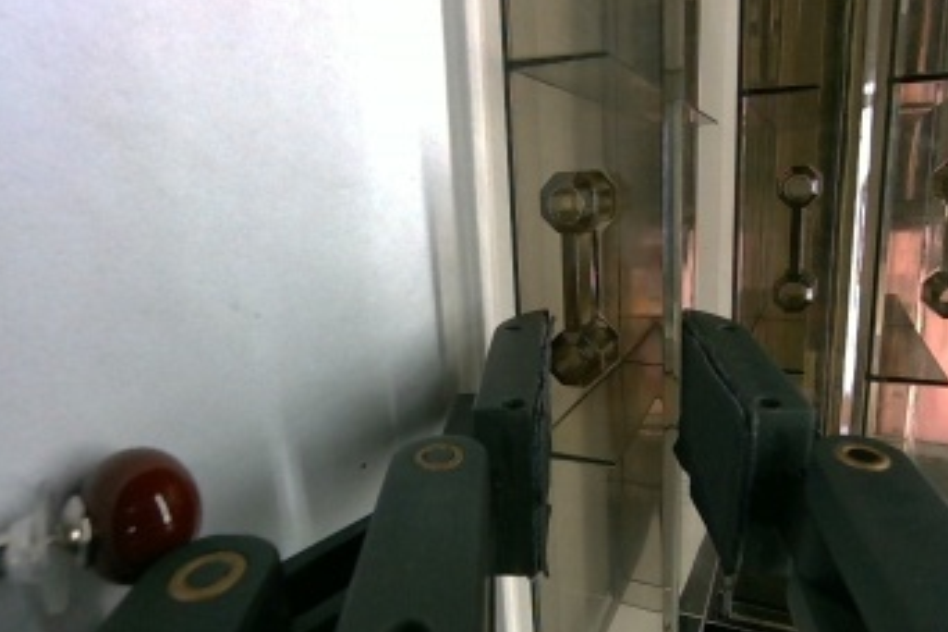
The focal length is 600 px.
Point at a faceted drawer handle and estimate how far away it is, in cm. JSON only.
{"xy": [580, 189], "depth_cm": 9.2}
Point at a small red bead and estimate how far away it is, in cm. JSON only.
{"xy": [139, 492], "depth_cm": 4.9}
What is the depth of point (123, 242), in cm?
5.4
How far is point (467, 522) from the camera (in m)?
0.06
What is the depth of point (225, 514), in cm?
6.6
